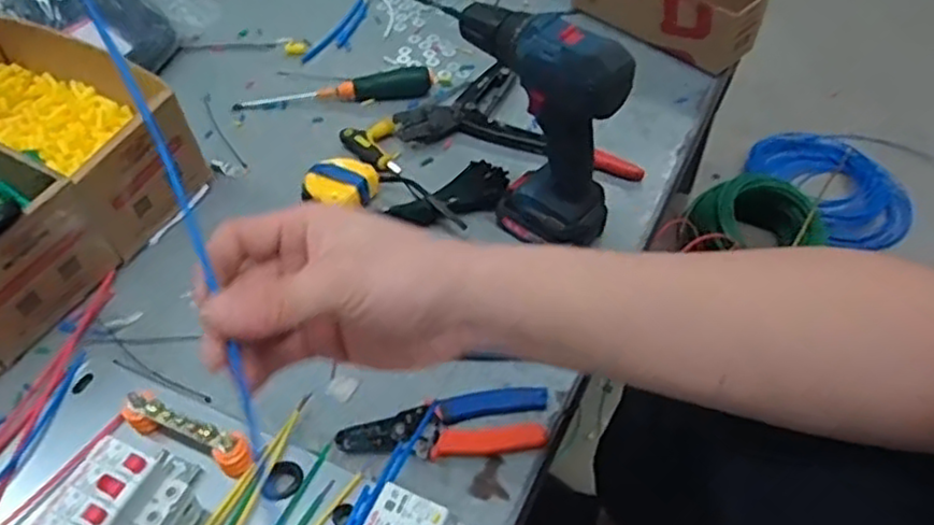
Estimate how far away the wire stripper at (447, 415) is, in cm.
56.4
